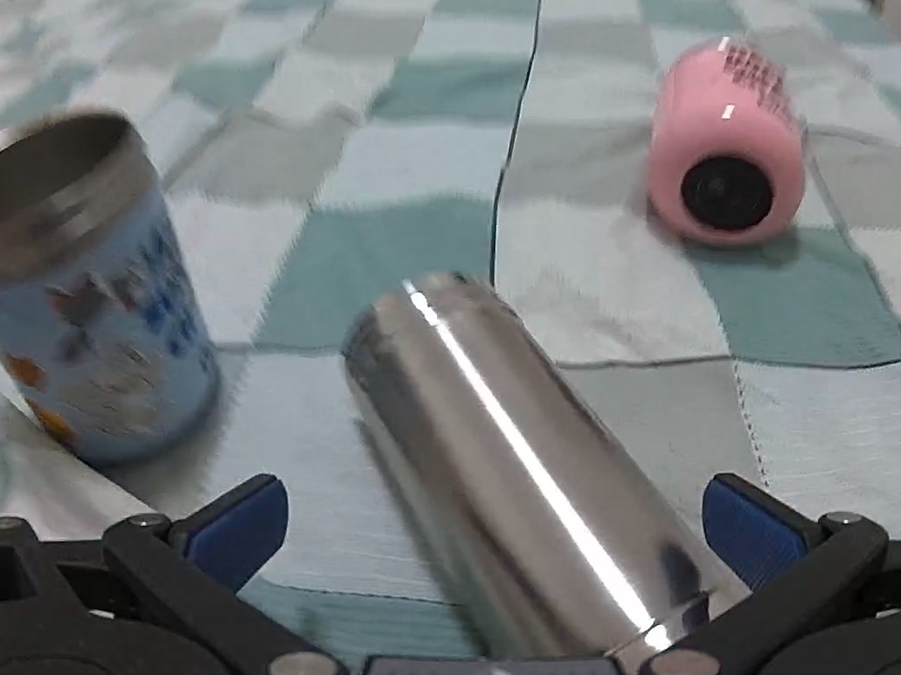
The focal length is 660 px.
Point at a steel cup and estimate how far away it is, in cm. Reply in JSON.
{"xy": [518, 471], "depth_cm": 16.6}
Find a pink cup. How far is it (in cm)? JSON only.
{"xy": [728, 148], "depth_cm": 28.3}
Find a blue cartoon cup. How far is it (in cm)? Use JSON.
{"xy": [81, 296], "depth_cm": 16.5}
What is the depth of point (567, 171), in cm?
36.1
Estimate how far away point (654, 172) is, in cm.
31.1
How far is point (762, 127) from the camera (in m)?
0.279
